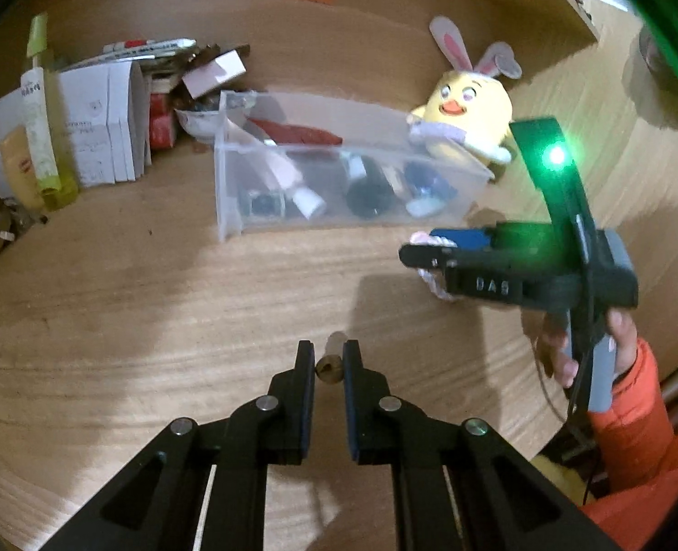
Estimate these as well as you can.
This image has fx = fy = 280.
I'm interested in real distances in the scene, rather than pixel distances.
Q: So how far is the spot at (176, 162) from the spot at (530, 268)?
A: About 34.4 centimeters, straight-line.
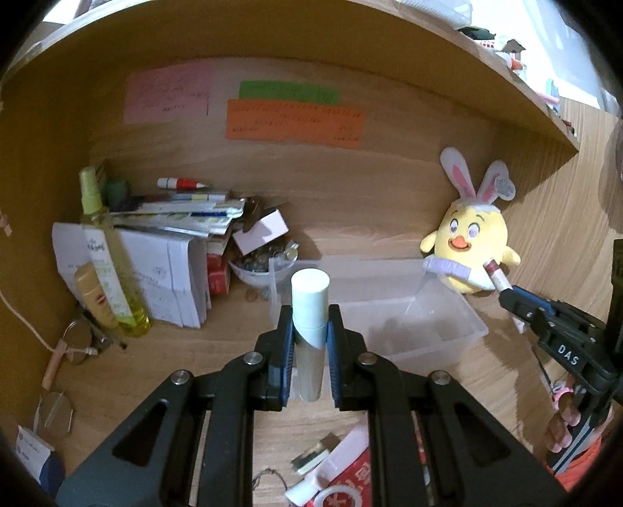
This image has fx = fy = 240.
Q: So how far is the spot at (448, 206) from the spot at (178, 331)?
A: About 54.5 centimeters, straight-line.
